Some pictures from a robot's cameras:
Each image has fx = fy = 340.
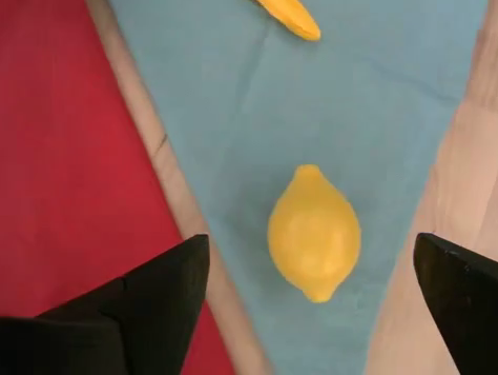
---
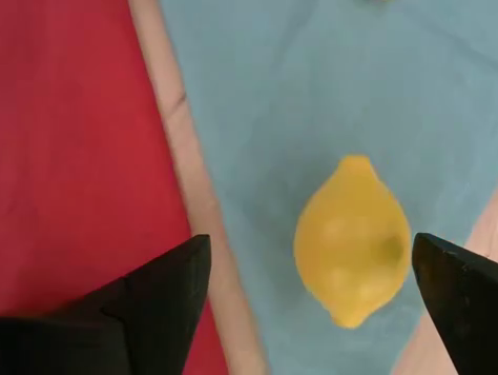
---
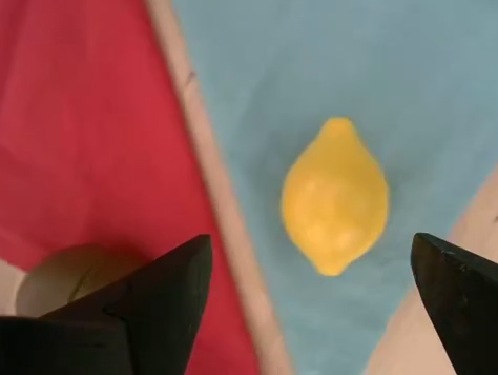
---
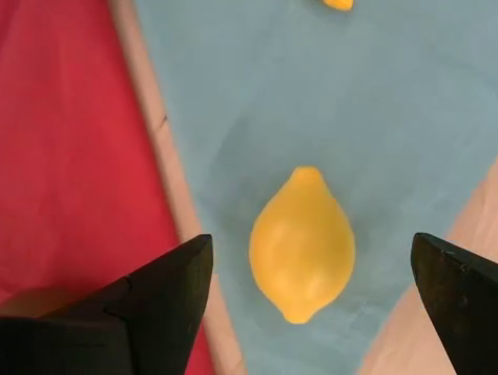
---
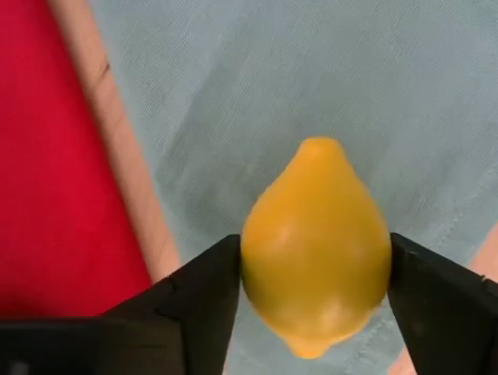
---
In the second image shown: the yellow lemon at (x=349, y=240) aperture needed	4.5 cm
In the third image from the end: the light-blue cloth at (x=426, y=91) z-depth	14.6 cm
